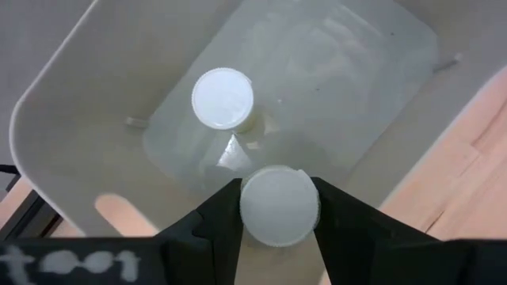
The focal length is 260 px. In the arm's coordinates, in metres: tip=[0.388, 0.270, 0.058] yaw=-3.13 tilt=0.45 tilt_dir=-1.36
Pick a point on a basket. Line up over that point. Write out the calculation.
Basket: at (96, 104)
Where the gripper would land: (279, 189)
Error right in the picture ≈ -0.088 m
Error up in the picture ≈ 0.040 m
Picture right, in the arm's axes = (cos(yaw), sin(yaw)) = (cos(-3.13), sin(-3.13)) = (-1.000, -0.012)
Picture up, in the arm's axes = (-sin(yaw), cos(yaw)) = (0.012, -1.000)
Move = error right × picture right + error up × picture up = -0.088 × (-1.000, -0.012) + 0.040 × (0.012, -1.000) = (0.088, -0.039) m
New position = tip + move = (0.388, 0.270) + (0.088, -0.039) = (0.476, 0.231) m
Length of the move = √(0.088² + (-0.039)²) = 0.096 m
Lined up before the move (within 0.02 m)? 0.096 ≥ 0.02, so no
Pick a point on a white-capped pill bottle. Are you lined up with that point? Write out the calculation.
White-capped pill bottle: at (279, 205)
Where the gripper would land: (279, 189)
Error right in the picture ≈ 0.000 m
Error up in the picture ≈ -0.003 m
Picture right, in the arm's axes = (cos(yaw), sin(yaw)) = (cos(-3.13), sin(-3.13)) = (-1.000, -0.012)
Picture up, in the arm's axes = (-sin(yaw), cos(yaw)) = (0.012, -1.000)
Move = error right × picture right + error up × picture up = 0.000 × (-1.000, -0.012) + (-0.003) × (0.012, -1.000) = (0.000, 0.003) m
New position = tip + move = (0.388, 0.270) + (0.000, 0.003) = (0.388, 0.273) m
Length of the move = √(0.000² + 0.003²) = 0.003 m
Lined up (within 0.02 m)? 0.003 < 0.02, so yes
